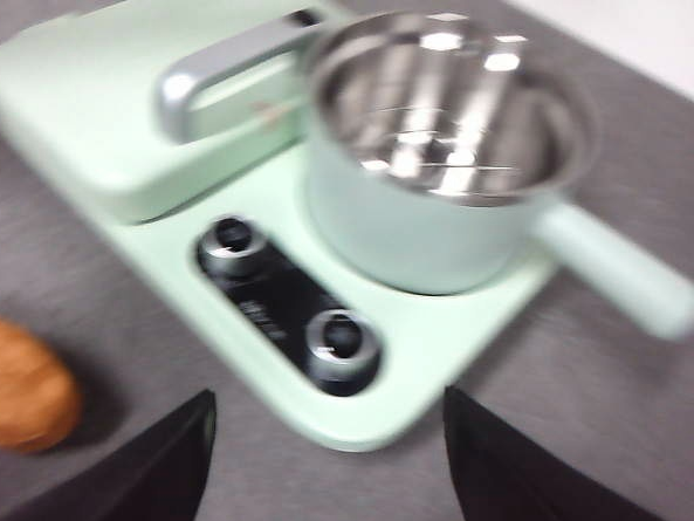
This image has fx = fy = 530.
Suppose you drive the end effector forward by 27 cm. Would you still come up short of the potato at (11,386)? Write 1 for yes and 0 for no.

0

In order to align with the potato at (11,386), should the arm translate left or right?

Looks like left.

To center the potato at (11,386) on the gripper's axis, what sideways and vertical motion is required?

It's 16.1 cm to the left and 7.5 cm down.

